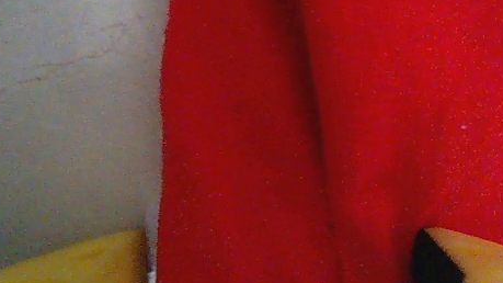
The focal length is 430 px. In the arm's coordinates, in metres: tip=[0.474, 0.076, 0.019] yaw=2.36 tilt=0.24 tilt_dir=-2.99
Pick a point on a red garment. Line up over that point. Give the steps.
Red garment: pixel (423, 44)
Going straight down, the gripper lands at: (282, 251)
Offset right in the image ≈ 0.027 m
Offset up in the image ≈ 0.045 m
Image right, in the arm's axes = (cos(yaw), sin(yaw)) = (cos(2.36), sin(2.36)) = (-0.710, 0.704)
Image up, in the arm's axes = (-sin(yaw), cos(yaw)) = (-0.704, -0.710)
Move = offset right · image right + offset up · image up = 0.027 · (-0.710, 0.704) + 0.045 · (-0.704, -0.710) = (-0.051, -0.013) m
Target = tip + move = (0.474, 0.076) + (-0.051, -0.013) = (0.423, 0.063) m
Distance to move = √((-0.051)² + (-0.013)²) = 0.053 m
Already lined up (within 0.02 m)? 0.053 ≥ 0.02, so no
